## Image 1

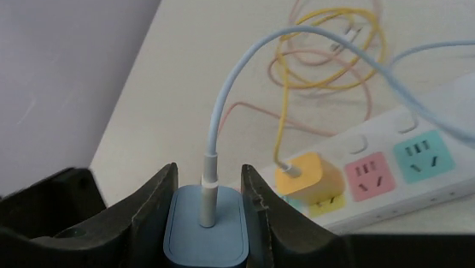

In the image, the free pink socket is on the right.
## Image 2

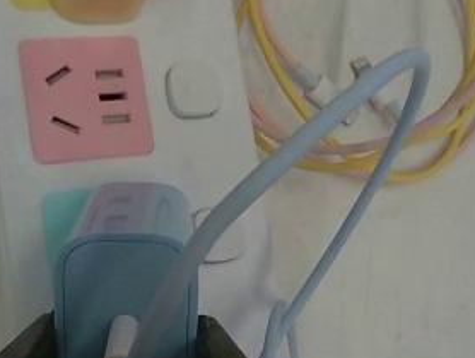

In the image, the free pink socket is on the left.
